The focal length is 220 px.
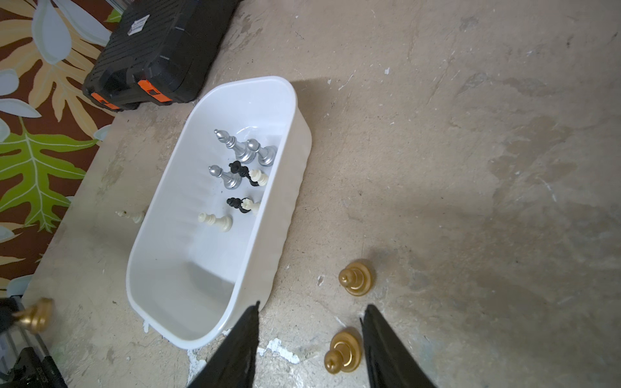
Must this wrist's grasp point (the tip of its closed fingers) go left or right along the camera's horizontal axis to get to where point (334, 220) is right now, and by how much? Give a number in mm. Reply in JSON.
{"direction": "right", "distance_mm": 25}

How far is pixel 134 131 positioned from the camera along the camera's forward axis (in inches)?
19.49

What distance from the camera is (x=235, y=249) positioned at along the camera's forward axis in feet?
0.855

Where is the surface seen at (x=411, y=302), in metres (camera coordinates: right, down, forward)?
(0.080, 0.080, 0.170)

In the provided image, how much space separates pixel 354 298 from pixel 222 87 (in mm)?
261

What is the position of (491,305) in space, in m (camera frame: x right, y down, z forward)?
(0.126, 0.072, 0.150)

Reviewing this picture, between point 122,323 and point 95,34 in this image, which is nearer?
point 122,323

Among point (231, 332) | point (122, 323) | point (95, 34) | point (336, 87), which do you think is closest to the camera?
point (231, 332)

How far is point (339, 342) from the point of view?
0.173 meters

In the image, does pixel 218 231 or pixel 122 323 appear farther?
pixel 122 323

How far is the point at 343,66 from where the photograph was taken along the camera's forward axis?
0.280 metres

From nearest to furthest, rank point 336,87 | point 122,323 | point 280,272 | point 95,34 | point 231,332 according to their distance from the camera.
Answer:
point 231,332
point 280,272
point 336,87
point 122,323
point 95,34

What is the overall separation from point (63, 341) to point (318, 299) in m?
0.467

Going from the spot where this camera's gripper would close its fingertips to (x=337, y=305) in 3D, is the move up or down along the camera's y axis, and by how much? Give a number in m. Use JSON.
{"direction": "down", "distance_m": 0.042}

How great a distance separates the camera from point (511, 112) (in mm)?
182

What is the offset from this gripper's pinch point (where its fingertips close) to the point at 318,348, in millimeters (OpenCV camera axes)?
(8, 75, 94)

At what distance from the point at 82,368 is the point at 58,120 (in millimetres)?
533

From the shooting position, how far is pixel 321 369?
184mm

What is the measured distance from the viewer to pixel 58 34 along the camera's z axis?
51.5 centimetres

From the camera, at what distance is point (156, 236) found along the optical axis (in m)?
0.256

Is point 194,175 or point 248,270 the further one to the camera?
point 194,175

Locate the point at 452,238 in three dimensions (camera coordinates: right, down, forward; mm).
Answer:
(113, 33, 172)

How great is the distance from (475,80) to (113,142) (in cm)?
71.2

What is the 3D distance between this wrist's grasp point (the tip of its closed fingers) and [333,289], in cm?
11.0

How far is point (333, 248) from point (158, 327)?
0.545ft

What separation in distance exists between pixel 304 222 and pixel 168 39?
0.382 m

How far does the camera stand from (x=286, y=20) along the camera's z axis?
37.1 cm
